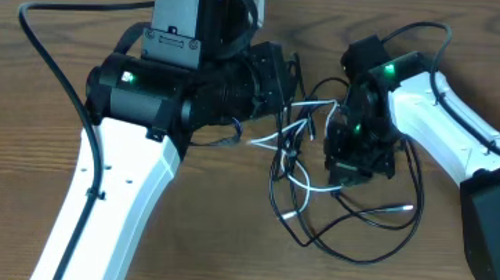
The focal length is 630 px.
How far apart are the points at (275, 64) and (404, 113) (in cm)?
16.7
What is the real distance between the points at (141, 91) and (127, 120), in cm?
2.5
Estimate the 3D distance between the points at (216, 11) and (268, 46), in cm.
8.9
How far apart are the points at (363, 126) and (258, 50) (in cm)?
25.4
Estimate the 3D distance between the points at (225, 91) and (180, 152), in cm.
10.3
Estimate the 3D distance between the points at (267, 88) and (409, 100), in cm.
16.2
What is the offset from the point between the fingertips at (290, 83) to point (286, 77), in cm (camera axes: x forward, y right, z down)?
-2.2, -0.4, -0.2
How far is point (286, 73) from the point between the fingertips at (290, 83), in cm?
2.5
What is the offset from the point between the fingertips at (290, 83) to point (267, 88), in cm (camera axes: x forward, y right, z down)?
-9.9, -2.2, 2.5
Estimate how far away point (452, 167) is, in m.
0.64
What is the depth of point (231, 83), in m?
0.58
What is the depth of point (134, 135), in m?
0.46
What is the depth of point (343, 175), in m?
0.88
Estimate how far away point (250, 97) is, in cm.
61.1
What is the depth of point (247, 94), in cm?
60.6
